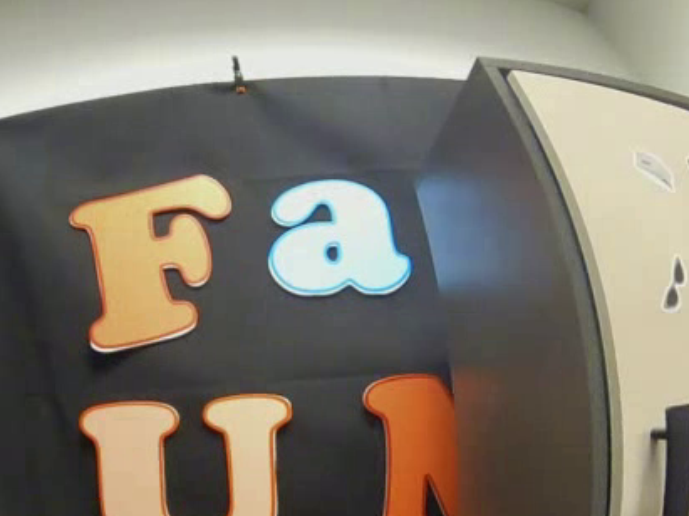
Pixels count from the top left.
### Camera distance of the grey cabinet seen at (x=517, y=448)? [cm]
49 cm.

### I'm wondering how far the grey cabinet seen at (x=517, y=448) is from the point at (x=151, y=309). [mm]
582 mm.

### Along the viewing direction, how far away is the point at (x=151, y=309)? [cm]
79 cm.

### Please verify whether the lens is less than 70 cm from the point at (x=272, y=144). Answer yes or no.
No.

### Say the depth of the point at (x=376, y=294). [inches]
34 in.

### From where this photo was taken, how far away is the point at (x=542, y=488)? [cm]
42 cm.

